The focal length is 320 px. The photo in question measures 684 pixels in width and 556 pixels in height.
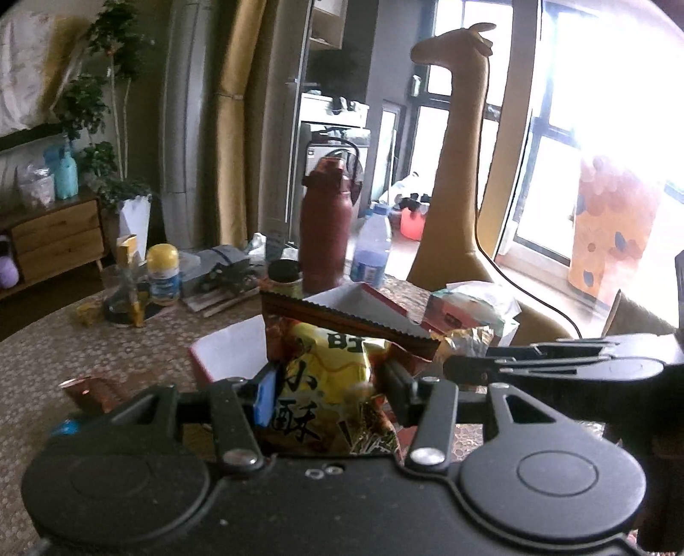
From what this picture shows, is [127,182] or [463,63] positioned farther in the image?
[127,182]

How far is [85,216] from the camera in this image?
1.155 metres

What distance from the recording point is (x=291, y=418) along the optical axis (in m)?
0.125

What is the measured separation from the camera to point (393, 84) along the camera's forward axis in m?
2.058

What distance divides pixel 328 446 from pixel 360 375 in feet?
0.107

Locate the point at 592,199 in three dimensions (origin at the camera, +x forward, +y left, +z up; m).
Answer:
(1.648, -1.818, 0.655)

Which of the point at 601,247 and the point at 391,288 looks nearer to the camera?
the point at 391,288

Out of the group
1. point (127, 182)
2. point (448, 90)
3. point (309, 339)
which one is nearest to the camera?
point (309, 339)

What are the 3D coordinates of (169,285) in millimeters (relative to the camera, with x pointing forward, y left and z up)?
(513, 296, 12)

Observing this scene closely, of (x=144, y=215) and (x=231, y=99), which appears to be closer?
(x=231, y=99)

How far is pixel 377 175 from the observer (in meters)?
2.449

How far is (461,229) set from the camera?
0.851 metres

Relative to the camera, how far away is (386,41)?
1.778 metres

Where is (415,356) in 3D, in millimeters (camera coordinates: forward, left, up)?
(155, -40, -32)

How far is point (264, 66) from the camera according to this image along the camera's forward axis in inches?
49.42

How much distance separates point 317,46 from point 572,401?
249.9 centimetres

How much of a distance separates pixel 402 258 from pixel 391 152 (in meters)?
0.993

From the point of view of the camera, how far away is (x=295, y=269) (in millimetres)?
545

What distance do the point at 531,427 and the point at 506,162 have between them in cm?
105.8

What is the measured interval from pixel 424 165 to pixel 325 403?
2.875m

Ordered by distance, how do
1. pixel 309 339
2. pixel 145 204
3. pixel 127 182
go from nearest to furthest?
pixel 309 339 < pixel 127 182 < pixel 145 204

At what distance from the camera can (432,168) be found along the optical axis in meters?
2.592

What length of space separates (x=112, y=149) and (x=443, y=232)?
63.69 inches
